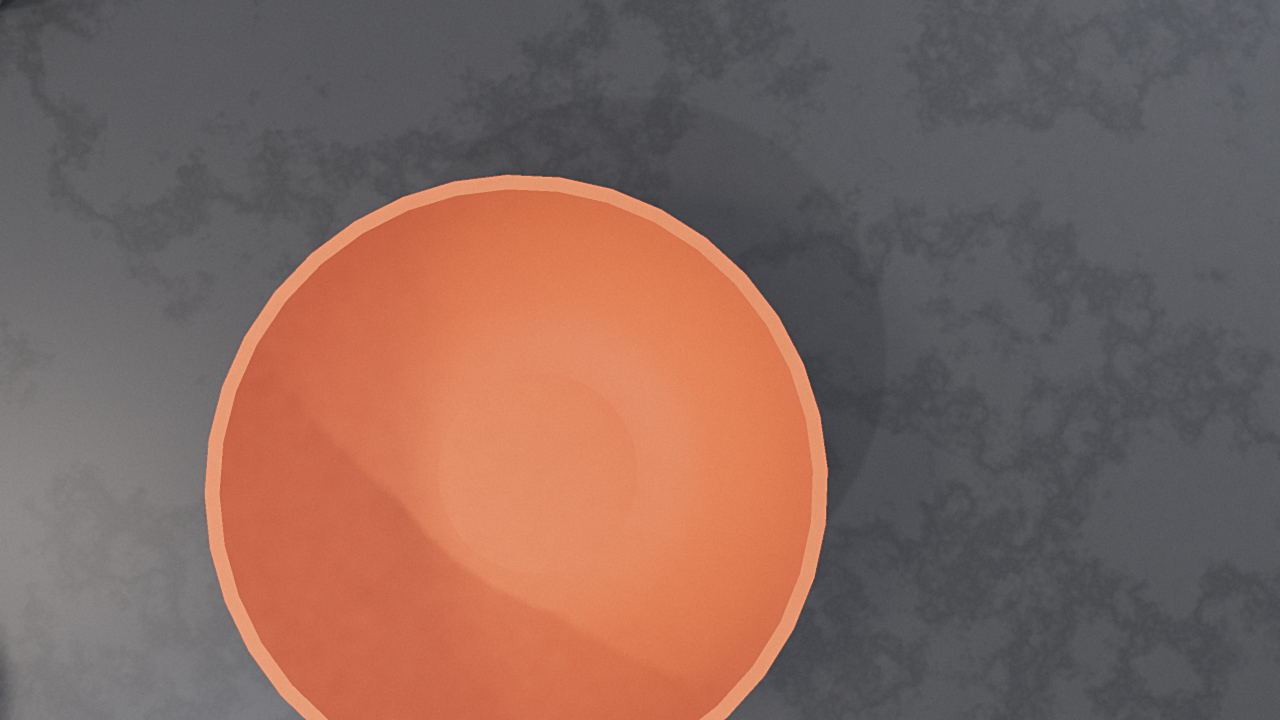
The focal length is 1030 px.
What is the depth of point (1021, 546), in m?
0.260
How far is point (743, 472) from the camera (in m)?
0.242
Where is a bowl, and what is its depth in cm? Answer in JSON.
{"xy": [516, 466], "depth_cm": 25.7}
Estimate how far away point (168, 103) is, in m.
0.267
